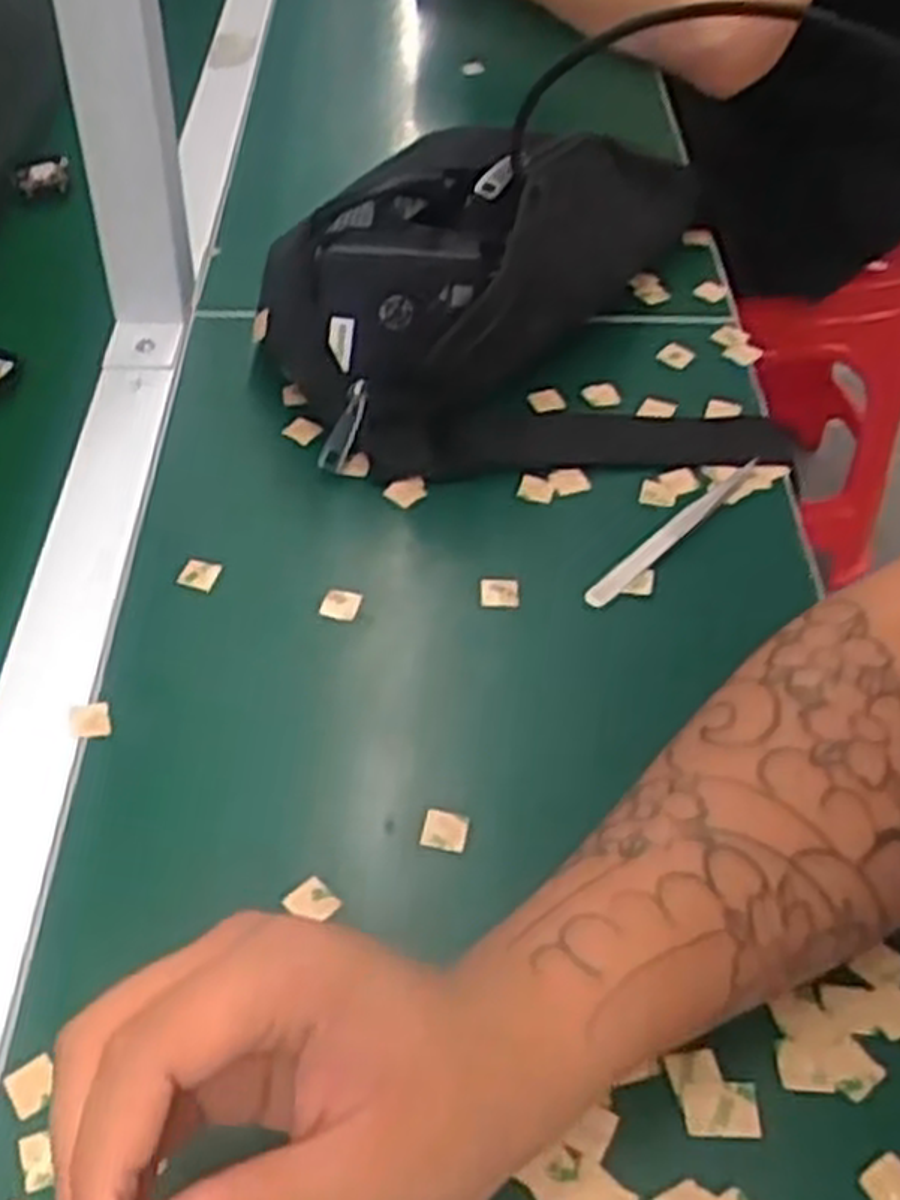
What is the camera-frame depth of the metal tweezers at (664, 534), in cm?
51.7
